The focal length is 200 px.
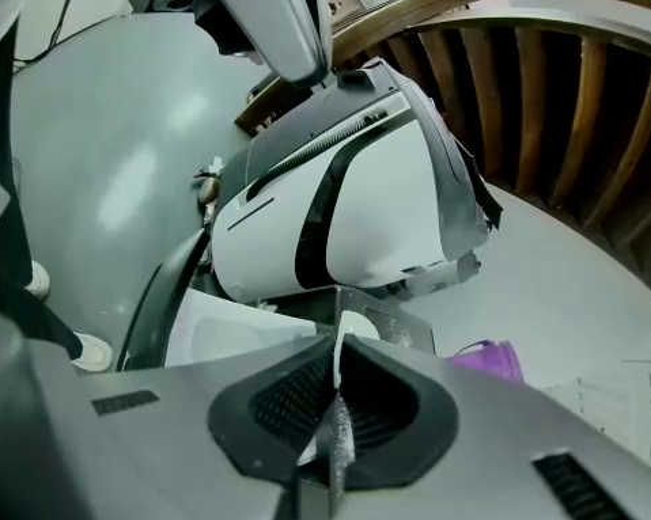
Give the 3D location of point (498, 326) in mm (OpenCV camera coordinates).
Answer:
(1192, 507, 1140)

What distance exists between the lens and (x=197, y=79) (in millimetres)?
934

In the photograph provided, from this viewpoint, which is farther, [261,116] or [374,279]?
[261,116]

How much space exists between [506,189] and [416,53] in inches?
46.57

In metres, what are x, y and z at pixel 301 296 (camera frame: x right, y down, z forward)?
(-0.032, 0.048, 0.268)

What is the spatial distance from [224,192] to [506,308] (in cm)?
177.7

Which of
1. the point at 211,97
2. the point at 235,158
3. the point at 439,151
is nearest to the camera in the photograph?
the point at 439,151

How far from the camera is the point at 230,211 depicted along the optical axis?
2.103ft

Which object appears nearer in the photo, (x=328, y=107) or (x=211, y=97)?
(x=328, y=107)

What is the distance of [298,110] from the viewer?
590mm

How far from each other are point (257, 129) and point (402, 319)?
1.427 metres

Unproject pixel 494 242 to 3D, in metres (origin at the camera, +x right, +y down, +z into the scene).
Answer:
(1.219, -0.100, 1.203)

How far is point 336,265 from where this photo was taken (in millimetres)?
504

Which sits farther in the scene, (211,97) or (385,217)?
(211,97)

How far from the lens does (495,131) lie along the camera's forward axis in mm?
910

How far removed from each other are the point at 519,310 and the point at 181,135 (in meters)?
2.313

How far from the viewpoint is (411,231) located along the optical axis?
400mm

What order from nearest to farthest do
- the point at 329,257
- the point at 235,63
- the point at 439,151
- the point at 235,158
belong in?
1. the point at 439,151
2. the point at 329,257
3. the point at 235,158
4. the point at 235,63

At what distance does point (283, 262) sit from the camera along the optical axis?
535mm

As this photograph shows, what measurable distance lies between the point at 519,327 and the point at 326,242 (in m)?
1.526

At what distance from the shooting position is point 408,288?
1.100 meters

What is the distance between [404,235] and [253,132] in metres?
1.324

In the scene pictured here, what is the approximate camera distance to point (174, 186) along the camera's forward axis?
78.1cm
